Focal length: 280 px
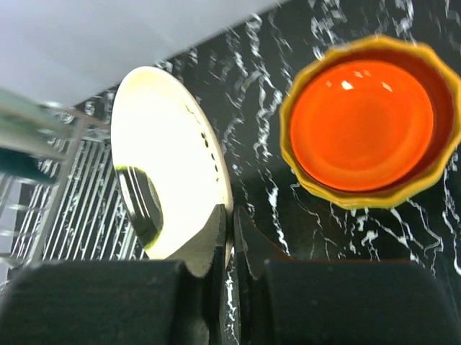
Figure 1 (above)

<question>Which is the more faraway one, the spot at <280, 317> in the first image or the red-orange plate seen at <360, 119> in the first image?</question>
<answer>red-orange plate seen at <360, 119> in the first image</answer>
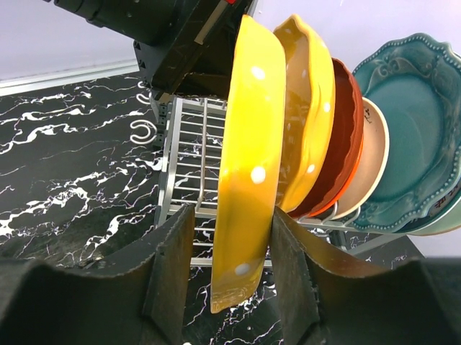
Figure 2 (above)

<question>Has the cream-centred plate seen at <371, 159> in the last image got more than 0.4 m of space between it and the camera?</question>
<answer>No</answer>
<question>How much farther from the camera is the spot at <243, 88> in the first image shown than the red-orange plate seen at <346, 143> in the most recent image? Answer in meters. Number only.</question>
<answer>0.256</answer>
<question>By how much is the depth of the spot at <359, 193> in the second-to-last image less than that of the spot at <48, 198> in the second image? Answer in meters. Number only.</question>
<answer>0.131</answer>
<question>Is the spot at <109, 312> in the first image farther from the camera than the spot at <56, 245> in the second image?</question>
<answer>No</answer>
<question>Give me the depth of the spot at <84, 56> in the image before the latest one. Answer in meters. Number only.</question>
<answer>0.570</answer>
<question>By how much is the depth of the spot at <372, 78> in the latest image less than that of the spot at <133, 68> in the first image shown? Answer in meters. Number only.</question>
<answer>0.294</answer>
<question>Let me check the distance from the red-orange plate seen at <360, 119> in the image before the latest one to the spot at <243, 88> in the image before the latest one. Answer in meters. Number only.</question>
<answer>0.219</answer>
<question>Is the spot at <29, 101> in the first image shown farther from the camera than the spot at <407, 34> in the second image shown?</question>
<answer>No</answer>
